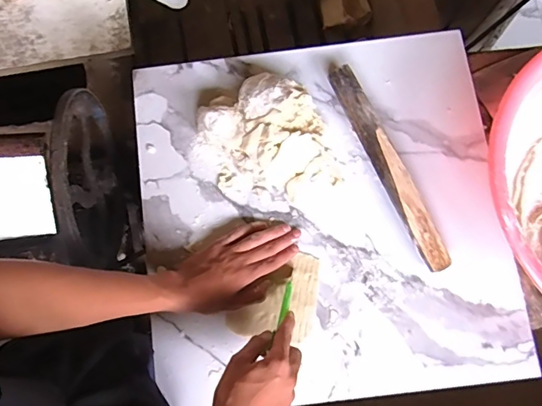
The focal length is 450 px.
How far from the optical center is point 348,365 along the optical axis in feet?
1.93

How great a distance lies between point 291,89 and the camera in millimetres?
596

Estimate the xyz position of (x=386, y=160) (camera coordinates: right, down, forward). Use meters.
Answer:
(0.153, -0.056, 0.609)

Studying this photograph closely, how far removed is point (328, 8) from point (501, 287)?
0.74 meters

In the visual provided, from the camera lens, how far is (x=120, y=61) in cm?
88.4

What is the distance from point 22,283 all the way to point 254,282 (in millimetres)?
281

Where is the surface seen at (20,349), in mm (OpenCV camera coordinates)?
(-252, 147, 438)

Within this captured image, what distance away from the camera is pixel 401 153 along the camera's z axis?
645 millimetres

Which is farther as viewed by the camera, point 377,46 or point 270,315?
point 377,46

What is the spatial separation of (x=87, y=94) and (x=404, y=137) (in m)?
0.44

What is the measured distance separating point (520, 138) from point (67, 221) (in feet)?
2.01

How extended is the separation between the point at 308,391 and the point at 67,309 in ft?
1.06

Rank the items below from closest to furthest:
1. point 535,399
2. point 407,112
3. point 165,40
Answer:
point 407,112
point 165,40
point 535,399

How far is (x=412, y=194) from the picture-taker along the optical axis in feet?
1.99

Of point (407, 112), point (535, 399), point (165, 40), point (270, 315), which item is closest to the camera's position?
point (270, 315)

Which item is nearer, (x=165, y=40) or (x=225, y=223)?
(x=225, y=223)

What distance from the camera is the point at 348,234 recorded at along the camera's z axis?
2.038 ft

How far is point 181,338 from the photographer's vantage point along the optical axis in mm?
586

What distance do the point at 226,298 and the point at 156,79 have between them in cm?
33.3

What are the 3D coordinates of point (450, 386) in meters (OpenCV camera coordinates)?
(0.225, 0.232, 0.581)

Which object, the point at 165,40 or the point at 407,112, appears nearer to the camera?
the point at 407,112

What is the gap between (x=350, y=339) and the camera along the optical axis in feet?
1.95

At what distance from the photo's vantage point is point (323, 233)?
620 millimetres
